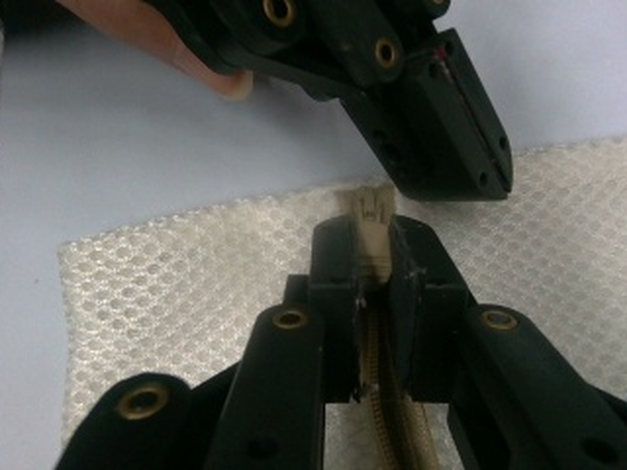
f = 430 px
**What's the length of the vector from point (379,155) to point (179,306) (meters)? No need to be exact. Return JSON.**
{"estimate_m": 0.06}

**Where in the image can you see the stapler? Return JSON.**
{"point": null}

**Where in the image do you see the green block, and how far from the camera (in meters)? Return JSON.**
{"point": null, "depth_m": null}

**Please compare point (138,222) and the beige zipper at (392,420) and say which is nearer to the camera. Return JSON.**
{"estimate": "beige zipper at (392,420)"}

